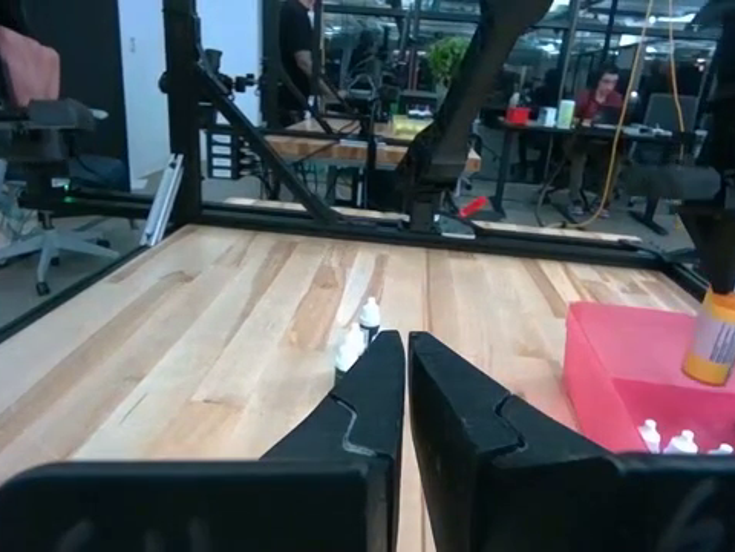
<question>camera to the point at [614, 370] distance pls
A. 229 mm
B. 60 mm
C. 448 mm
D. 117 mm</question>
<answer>C</answer>
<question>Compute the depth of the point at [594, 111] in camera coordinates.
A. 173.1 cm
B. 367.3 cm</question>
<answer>B</answer>
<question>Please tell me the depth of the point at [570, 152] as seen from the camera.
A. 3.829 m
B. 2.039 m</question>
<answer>A</answer>
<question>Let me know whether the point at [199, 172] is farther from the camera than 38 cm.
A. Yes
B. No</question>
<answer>A</answer>
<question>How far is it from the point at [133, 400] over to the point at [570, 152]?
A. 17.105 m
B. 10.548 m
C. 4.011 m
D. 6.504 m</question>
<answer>C</answer>
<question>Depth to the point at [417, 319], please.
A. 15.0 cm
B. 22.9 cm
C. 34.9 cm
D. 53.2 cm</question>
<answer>D</answer>
